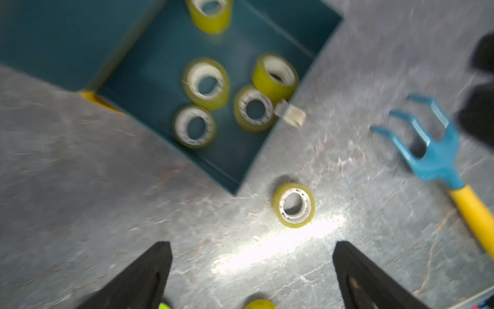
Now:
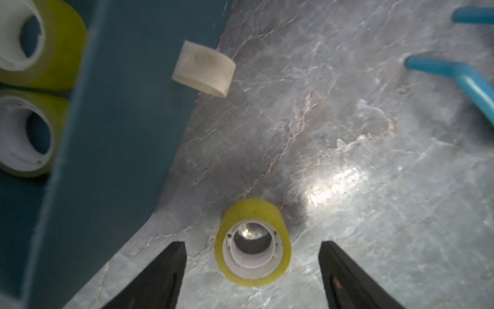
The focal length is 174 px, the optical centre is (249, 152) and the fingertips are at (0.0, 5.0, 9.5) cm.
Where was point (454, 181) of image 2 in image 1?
[394, 189]
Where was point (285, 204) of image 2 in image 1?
[309, 188]
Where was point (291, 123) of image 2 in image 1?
[316, 146]
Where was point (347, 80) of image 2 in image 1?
[344, 131]
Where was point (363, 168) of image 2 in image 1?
[350, 175]
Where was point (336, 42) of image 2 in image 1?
[340, 114]
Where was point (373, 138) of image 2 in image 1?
[355, 160]
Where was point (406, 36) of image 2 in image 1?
[370, 117]
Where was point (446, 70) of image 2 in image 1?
[387, 134]
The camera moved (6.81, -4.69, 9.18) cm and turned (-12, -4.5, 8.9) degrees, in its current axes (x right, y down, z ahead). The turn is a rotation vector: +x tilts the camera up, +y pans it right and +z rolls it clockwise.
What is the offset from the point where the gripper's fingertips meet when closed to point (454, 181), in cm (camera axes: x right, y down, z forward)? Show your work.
Match in image 1: (394, 189)
Lens distortion: small
Without the rotation = (394, 189) rotated by (12, 4.5, -8.9) degrees = (419, 128)
Shift in y = 128 - 181 = -53 px
Pixels from centre = 128 - 152 = -24 px
Depth = (focal length * move down - pixels from centre * move ahead) / shift = (174 * (-4.69) - (-24) * 9.18) / (-53) = (-816.06 - (-220.32)) / (-53) = -595.74 / (-53) = 11.2 cm
Right of the camera = (x - centre x) * depth / focal length = (454 - 249) * 11.2 / 174 = 13.2 cm
Down from the camera = (y - centre y) * depth / focal length = (181 - 152) * 11.2 / 174 = 1.9 cm
From the fingertips = (right, down, depth) - fingertips = (13.2, 1.9, 11.2) - (0.0, 5.0, 9.5) = (13.2, -3.1, 1.7) cm
Would closing now pinch that exact spot? no
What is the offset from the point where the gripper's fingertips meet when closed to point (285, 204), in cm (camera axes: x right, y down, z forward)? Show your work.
Match in image 1: (309, 188)
Lens distortion: small
Without the rotation = (309, 188) rotated by (12, 4.5, -8.9) degrees = (326, 141)
Shift in y = 141 - 204 = -63 px
Pixels from centre = 141 - 152 = -11 px
Depth = (focal length * move down - pixels from centre * move ahead) / shift = (174 * (-4.69) - (-11) * 9.18) / (-63) = (-816.06 - (-100.98)) / (-63) = -715.08 / (-63) = 11.4 cm
Right of the camera ≈ 2.3 cm
Down from the camera ≈ 3.2 cm
From the fingertips = (right, down, depth) - fingertips = (2.3, 3.2, 11.4) - (0.0, 5.0, 9.5) = (2.3, -1.8, 1.9) cm
Would closing now pinch that exact spot? no
